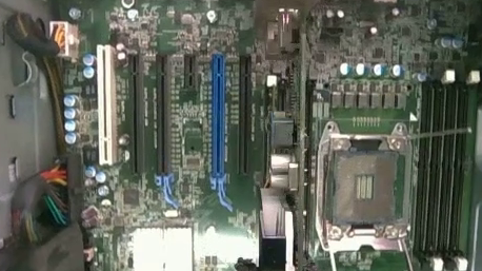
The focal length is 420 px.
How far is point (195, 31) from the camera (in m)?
0.311
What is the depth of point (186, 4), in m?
0.309
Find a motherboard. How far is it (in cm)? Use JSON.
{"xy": [181, 104], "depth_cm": 31.5}
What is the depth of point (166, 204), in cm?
32.1
